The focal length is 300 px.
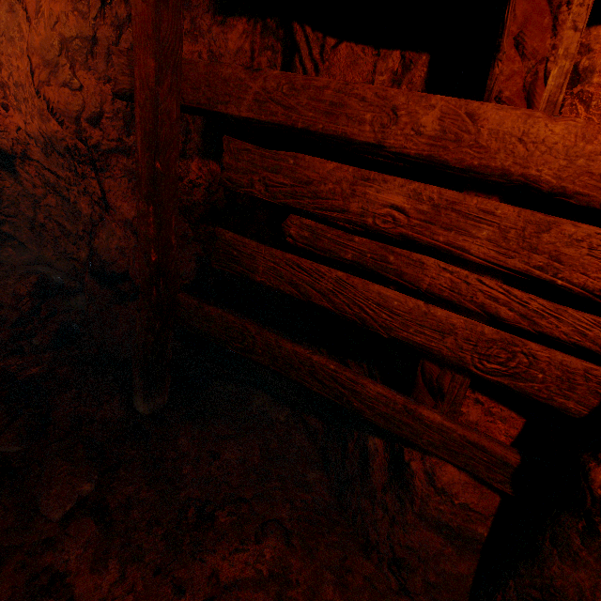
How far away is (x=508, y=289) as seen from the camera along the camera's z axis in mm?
1245

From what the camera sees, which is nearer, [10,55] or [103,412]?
[103,412]

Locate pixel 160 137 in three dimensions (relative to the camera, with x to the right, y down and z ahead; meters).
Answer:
(-0.74, -0.85, 1.58)

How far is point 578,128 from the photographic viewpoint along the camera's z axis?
1.00 meters

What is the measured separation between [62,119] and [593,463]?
400 cm

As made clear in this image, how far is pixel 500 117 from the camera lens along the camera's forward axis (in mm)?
1077

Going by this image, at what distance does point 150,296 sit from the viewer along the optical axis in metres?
1.91

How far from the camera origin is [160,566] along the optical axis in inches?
62.0

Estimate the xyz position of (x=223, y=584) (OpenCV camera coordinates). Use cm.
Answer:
(-39, 145, 153)

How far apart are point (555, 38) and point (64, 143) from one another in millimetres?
3386

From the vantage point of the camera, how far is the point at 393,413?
5.34ft

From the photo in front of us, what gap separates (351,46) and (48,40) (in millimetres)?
2464

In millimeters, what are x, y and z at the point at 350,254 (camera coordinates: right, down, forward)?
(249, -226, 1489)

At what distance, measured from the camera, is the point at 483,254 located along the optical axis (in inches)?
48.8

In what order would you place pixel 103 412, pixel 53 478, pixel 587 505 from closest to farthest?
pixel 587 505, pixel 53 478, pixel 103 412

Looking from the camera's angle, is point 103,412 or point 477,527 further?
point 103,412

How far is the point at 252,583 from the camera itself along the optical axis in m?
1.56

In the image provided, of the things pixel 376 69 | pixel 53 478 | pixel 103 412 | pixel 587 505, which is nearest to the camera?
pixel 587 505

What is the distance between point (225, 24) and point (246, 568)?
3073mm

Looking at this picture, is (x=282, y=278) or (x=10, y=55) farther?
(x=10, y=55)

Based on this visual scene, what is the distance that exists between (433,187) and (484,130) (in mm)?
245

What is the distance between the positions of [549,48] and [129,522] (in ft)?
9.63

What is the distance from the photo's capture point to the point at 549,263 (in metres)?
1.15
